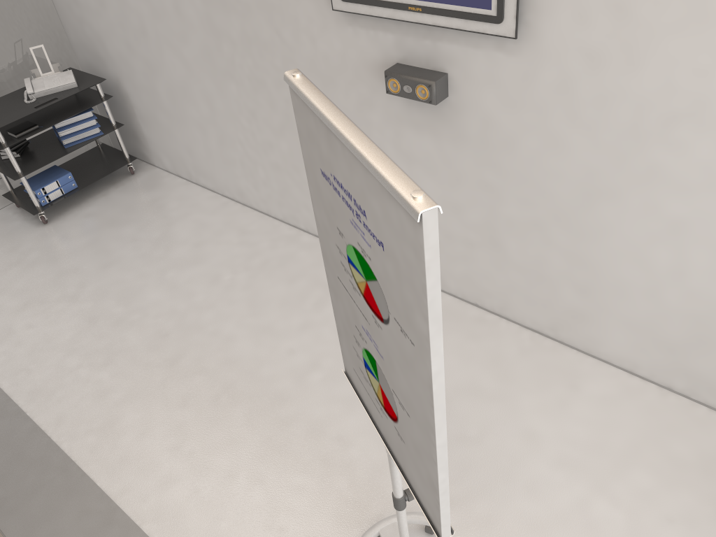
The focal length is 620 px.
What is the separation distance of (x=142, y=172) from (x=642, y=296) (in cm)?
425

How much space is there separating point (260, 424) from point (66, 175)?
299cm

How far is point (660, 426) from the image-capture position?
9.75ft

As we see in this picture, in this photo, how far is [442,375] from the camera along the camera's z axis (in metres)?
1.22

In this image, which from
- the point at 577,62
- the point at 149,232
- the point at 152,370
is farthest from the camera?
the point at 149,232

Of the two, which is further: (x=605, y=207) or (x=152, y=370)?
(x=152, y=370)

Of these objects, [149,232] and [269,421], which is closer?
[269,421]

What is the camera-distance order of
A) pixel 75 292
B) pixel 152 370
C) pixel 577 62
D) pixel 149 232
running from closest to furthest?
pixel 577 62, pixel 152 370, pixel 75 292, pixel 149 232

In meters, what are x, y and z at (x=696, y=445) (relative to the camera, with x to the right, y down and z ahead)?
(1.57, 0.82, 2.87)

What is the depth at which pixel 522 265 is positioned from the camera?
3.30 m

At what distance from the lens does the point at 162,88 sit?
4696 mm

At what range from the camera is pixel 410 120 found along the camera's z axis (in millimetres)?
3238

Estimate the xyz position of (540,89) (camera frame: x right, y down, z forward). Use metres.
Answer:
(0.78, -0.76, 2.65)

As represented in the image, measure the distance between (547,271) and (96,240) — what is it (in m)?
3.36

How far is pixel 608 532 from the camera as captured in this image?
2.62 m

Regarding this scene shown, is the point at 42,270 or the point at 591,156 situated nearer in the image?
the point at 591,156

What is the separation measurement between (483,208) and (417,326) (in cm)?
218

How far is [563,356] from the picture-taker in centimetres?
336

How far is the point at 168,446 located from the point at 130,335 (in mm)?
954

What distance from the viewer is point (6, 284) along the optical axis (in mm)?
4444

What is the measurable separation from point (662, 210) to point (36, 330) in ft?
12.2

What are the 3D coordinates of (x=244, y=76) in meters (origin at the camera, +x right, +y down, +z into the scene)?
(-0.72, -1.22, 3.95)

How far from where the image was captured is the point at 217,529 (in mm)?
2832
